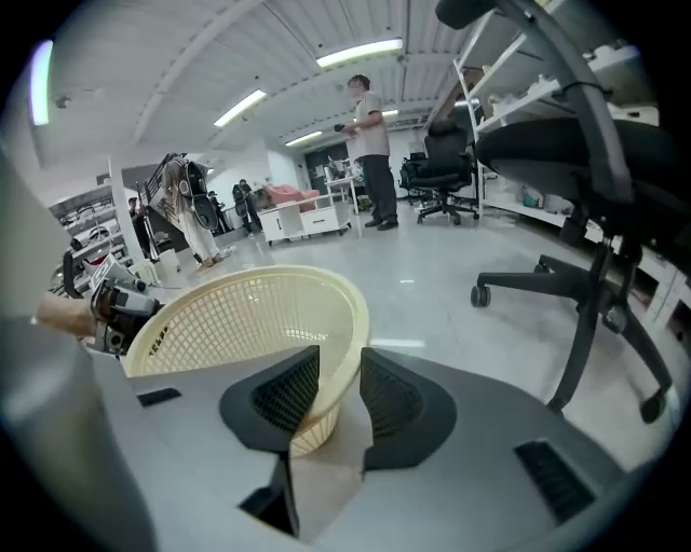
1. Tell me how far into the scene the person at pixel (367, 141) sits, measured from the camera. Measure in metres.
1.26
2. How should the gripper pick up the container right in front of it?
Pinch it gently by the rim.
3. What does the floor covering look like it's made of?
It looks like a smooth, glossy hard material, perhaps tile or coated concrete.
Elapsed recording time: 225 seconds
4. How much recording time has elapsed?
225 seconds
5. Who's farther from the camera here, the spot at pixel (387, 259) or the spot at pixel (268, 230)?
spot at pixel (268, 230)
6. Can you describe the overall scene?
This is a bright indoor workspace with white walls, ceiling lights and shelving. A gripper is in the foreground by a pale yellow basket, with black office chairs to the right. People are standing further back near a white cabinet.
